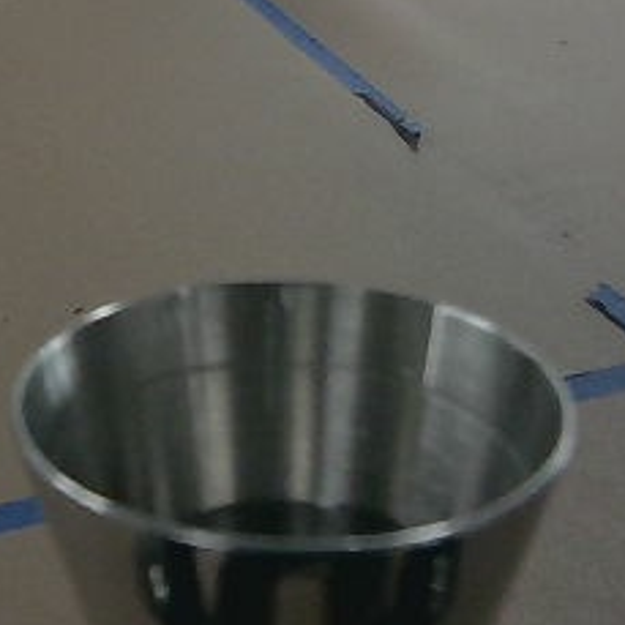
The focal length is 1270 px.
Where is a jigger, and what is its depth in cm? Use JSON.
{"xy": [293, 478], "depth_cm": 13.7}
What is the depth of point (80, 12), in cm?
62.8
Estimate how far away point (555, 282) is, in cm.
37.3
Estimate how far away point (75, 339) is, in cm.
12.6
